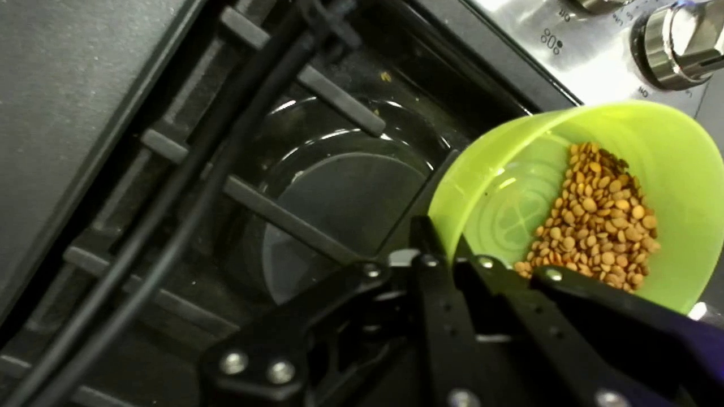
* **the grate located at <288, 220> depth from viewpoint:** 19.4 centimetres
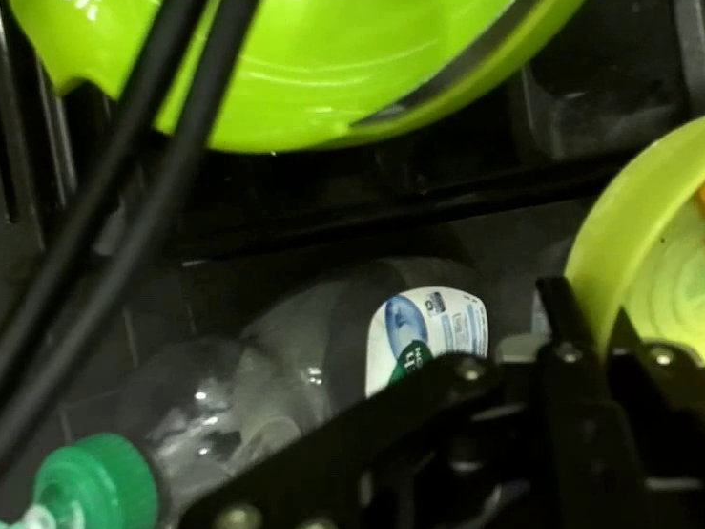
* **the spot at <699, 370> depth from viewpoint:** 11.7 centimetres
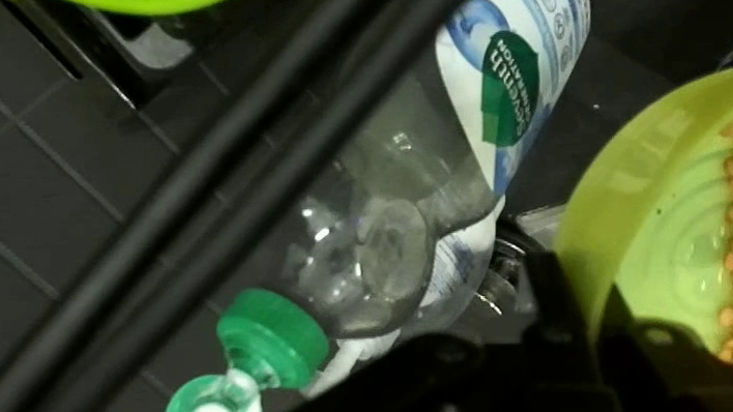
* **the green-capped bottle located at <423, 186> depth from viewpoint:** 25.1 centimetres
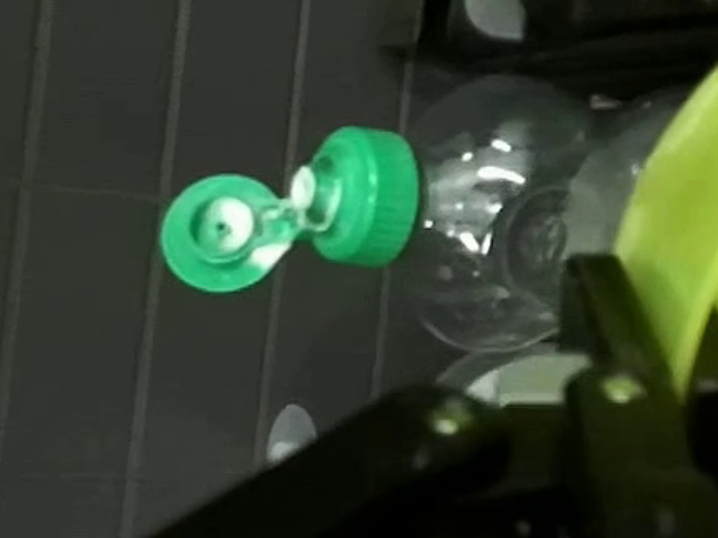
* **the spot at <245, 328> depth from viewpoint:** 47.2 centimetres
